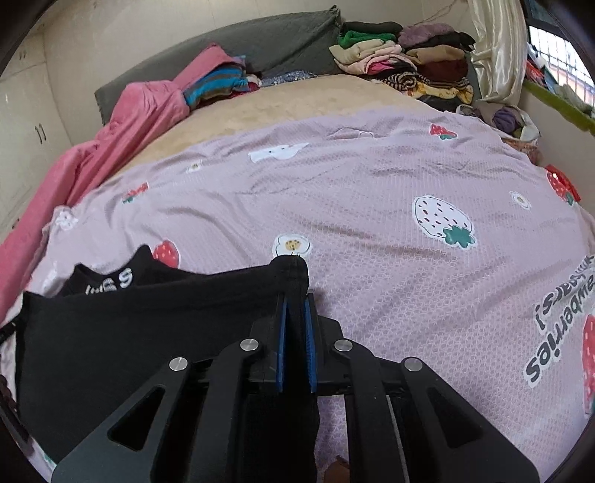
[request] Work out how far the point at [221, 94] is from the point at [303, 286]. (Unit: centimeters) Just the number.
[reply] 143.9
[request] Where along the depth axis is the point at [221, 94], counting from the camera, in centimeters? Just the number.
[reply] 112.2
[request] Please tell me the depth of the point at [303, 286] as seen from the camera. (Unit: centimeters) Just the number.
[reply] 13.3
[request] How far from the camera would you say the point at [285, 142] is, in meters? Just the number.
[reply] 0.349
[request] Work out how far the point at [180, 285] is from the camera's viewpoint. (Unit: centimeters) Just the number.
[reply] 14.7
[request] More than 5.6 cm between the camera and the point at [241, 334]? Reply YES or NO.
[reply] YES
